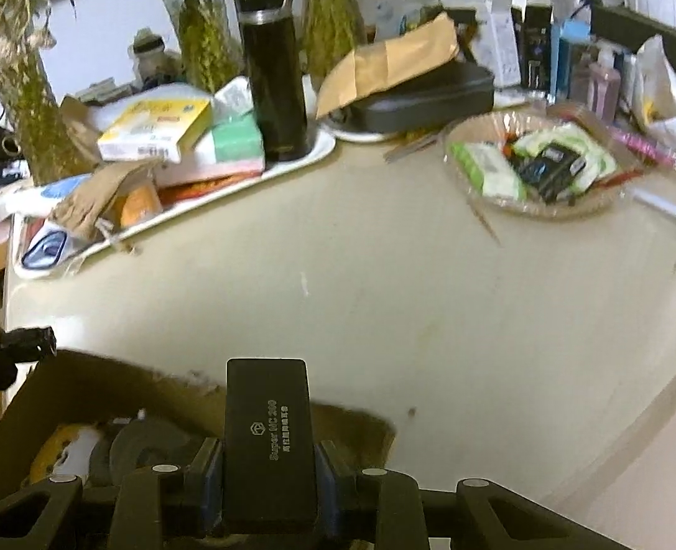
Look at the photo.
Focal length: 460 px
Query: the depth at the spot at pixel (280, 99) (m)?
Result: The depth is 0.538 meters.
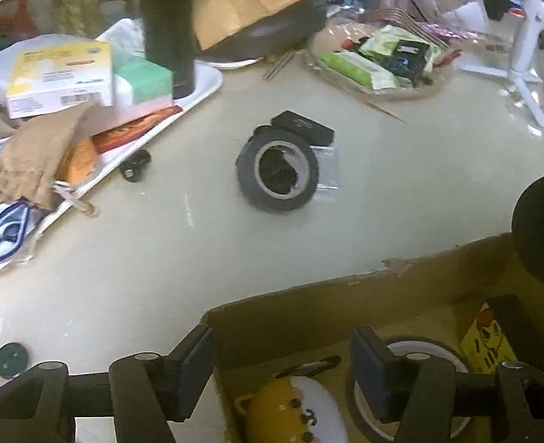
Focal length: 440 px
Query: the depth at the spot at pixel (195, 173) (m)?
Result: The depth is 0.442 meters.
